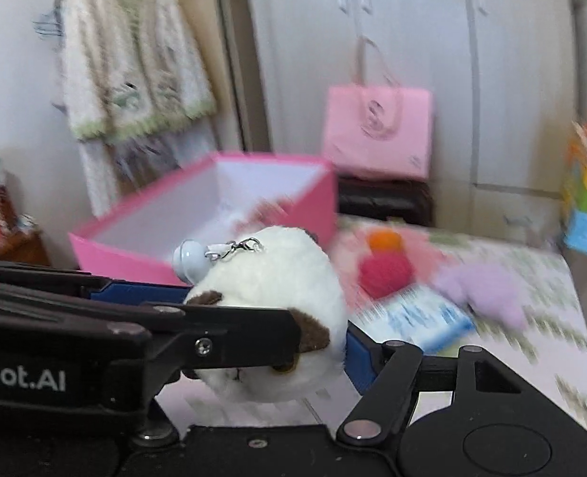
Find which of the surface at <338, 473> and the surface at <35, 68> lies farther from the camera.
The surface at <35, 68>
distance from camera to the surface at <178, 77>?
About 1172 mm
Please compare the surface at <55, 115> and the surface at <421, 215> and say which is nearer to the camera.
The surface at <421, 215>
i need the depth for the surface at <36, 37>
About 1104 mm
Camera-to-surface at <302, 51> range?
About 1030 mm
